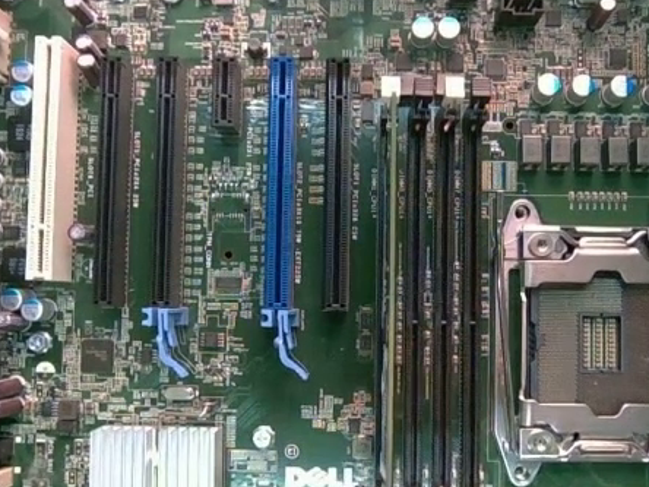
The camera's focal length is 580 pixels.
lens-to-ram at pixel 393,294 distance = 20.7 centimeters
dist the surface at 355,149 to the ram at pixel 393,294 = 5.5 centimeters
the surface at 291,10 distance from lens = 22.4 centimeters
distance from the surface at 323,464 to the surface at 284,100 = 13.2 centimeters
